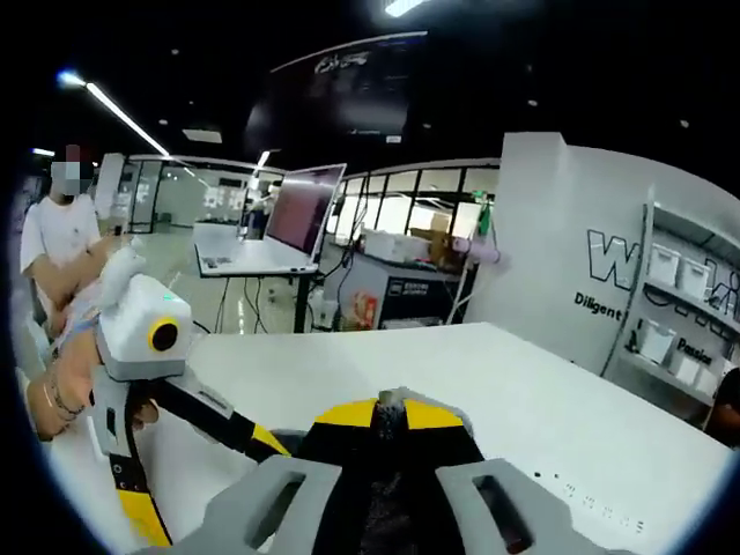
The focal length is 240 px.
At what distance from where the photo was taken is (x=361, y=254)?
238.2 cm

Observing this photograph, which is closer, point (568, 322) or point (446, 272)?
point (568, 322)

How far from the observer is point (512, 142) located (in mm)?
2139

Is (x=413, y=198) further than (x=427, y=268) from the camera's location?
Yes

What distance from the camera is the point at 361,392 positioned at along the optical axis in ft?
1.17

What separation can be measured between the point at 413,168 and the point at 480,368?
4.67 metres

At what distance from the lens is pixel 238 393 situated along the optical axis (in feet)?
0.89

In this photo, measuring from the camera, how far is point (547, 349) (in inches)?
78.90

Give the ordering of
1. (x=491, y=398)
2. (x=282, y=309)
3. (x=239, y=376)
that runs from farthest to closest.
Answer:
(x=282, y=309)
(x=491, y=398)
(x=239, y=376)

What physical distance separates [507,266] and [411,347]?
7.094 ft

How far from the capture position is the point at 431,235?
2.78 m

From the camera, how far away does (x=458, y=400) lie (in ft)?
1.25

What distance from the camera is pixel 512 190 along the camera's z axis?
222.0 centimetres

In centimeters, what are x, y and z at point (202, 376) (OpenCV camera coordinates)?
(-26.5, 12.7, 27.2)

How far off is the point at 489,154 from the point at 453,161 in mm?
725

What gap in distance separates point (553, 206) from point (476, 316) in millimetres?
1457

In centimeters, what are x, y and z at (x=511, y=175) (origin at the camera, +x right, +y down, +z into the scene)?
(140.3, -125.5, 220.9)
